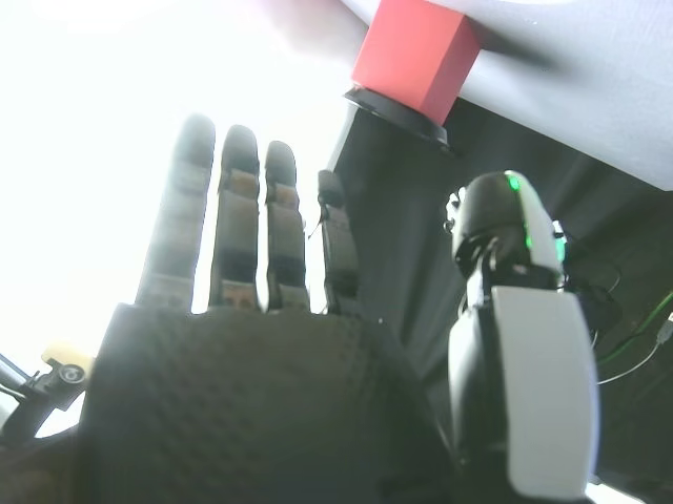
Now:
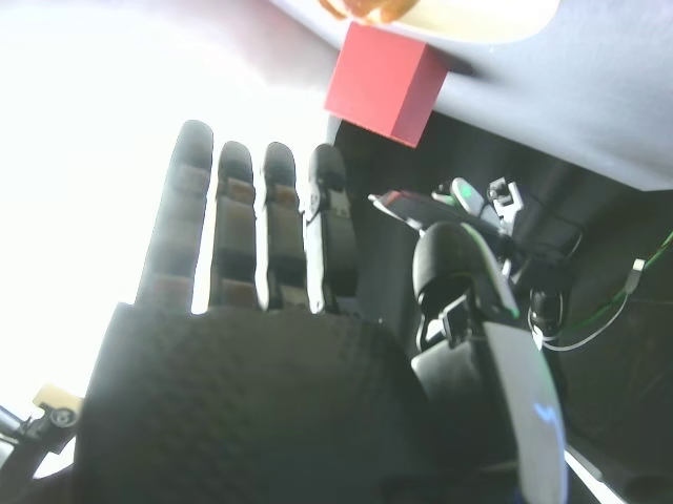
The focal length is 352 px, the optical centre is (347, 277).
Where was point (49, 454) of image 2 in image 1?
[56, 410]
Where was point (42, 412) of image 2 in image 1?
[50, 368]
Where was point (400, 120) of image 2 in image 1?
[430, 94]
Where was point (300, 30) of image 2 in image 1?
[329, 0]
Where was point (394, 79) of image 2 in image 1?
[428, 51]
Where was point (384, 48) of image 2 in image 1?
[419, 18]
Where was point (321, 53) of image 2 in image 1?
[348, 25]
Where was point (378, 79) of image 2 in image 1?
[410, 50]
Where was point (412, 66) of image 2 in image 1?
[448, 39]
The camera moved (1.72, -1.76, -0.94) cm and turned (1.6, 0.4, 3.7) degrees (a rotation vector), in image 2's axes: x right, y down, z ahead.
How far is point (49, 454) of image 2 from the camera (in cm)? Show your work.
Match in image 1: (56, 410)
Lens distortion: too large to triangulate
Estimated depth ≈ 33.4 cm
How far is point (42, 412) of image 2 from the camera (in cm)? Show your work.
Match in image 1: (50, 368)
Lens distortion: too large to triangulate
Estimated depth ≈ 33.1 cm
